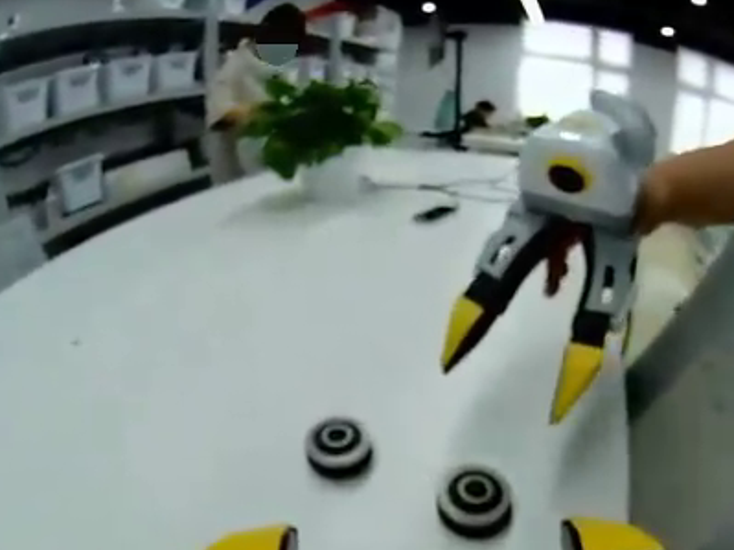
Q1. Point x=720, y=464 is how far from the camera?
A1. Approximately 0.15 meters

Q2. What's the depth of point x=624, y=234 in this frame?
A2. Approximately 0.21 meters

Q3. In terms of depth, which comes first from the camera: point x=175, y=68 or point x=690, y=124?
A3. Point x=175, y=68

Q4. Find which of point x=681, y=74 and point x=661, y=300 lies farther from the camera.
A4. Point x=681, y=74

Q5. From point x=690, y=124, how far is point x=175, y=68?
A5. Approximately 4.92 meters

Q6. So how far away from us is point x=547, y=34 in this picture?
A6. Approximately 3.67 meters

